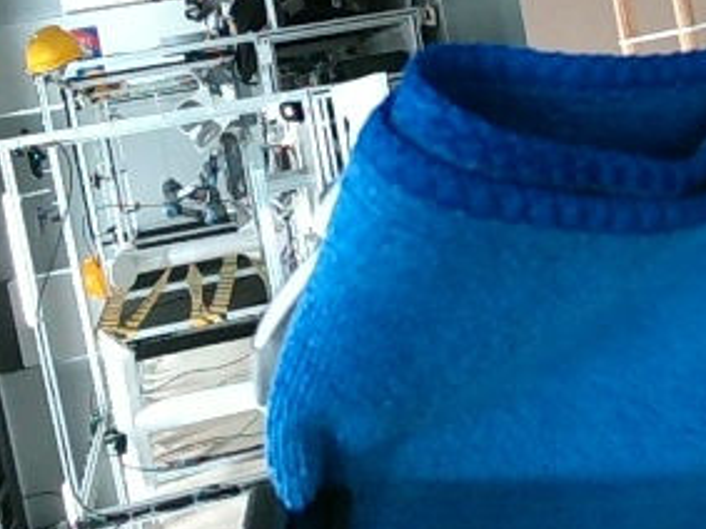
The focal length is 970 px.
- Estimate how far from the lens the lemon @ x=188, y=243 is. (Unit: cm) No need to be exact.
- I can't see the lemon here.
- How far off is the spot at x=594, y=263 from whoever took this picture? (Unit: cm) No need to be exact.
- 14 centimetres
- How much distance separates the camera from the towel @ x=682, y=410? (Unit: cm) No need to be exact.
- 15 centimetres
